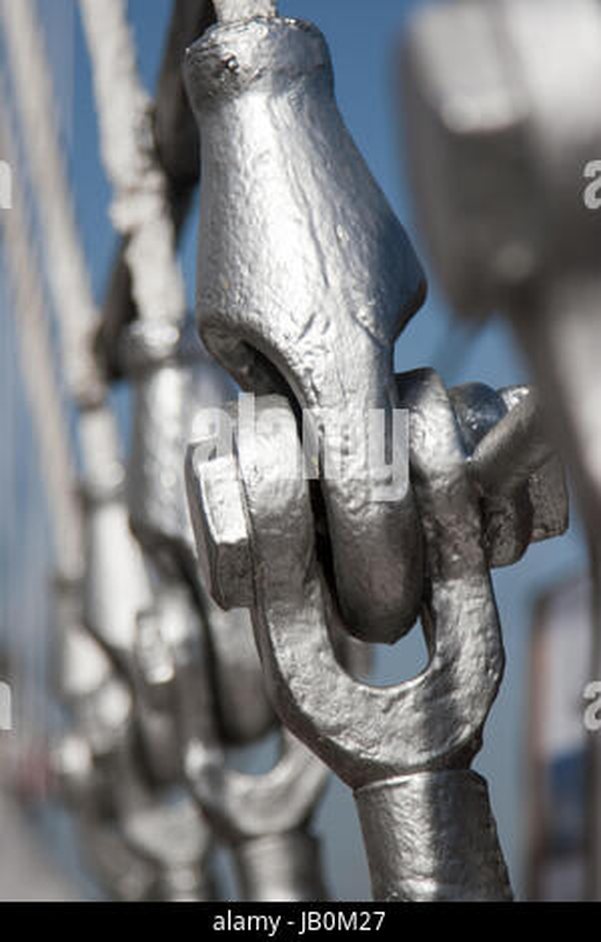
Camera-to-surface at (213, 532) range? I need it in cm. 63.6
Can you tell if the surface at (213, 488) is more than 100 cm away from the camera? No.
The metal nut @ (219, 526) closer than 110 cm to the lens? Yes.
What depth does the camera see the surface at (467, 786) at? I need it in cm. 64.3
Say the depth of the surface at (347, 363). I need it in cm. 63.6
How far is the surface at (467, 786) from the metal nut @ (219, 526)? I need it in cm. 10.0
